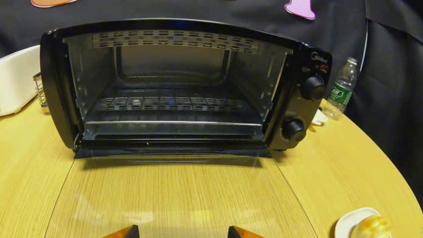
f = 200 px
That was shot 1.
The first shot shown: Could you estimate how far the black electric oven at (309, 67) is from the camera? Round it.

around 0.19 meters

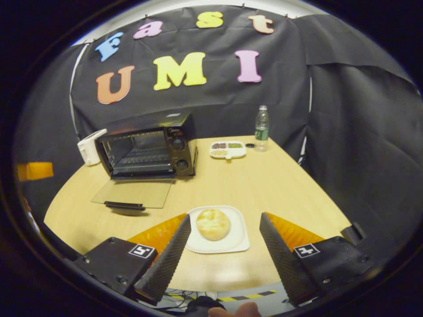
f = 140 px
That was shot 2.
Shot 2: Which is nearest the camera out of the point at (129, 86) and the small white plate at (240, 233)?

the small white plate at (240, 233)

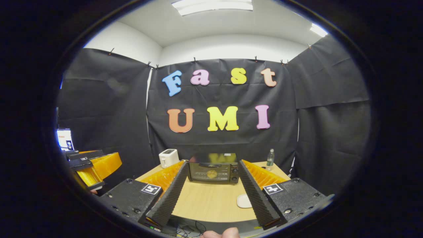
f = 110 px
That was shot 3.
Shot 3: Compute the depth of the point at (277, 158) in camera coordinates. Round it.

around 1.01 meters

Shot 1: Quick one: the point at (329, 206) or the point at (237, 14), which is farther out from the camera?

the point at (237, 14)

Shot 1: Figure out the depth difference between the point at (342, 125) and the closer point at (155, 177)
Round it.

around 0.23 meters

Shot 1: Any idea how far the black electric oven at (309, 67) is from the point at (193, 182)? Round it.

around 0.20 meters

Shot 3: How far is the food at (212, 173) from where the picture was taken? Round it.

around 0.62 meters

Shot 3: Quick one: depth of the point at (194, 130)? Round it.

around 1.18 meters

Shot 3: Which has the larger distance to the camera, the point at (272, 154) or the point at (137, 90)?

the point at (137, 90)

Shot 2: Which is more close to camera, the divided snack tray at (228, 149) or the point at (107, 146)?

the point at (107, 146)

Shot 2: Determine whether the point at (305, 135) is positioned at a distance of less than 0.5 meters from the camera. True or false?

false

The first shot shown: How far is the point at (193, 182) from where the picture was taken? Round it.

around 0.20 meters

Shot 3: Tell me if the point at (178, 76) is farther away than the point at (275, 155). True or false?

true

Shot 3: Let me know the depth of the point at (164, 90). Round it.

around 1.17 meters

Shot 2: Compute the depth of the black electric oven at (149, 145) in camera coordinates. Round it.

around 0.62 meters

